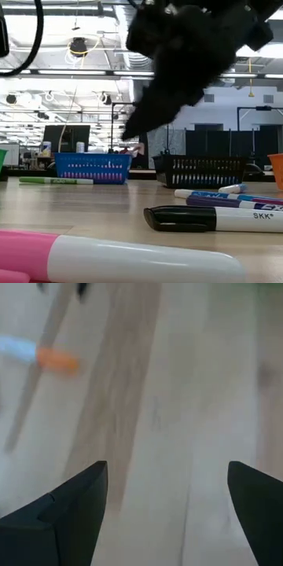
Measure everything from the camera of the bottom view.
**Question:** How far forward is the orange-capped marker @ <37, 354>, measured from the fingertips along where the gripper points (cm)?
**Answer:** 13.2 centimetres

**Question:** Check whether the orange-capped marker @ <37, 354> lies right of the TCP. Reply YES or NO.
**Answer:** NO

